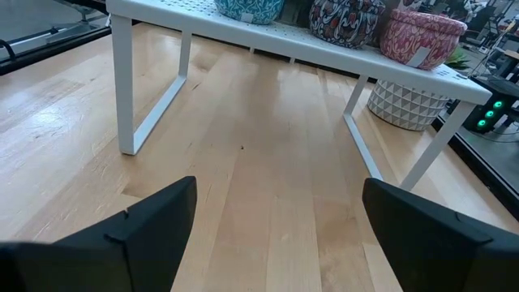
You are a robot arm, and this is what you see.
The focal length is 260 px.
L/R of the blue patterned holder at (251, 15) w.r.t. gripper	left
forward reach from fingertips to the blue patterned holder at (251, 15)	0.139 meters
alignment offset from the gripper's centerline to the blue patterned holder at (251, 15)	left: 0.016 meters; up: 0.080 meters
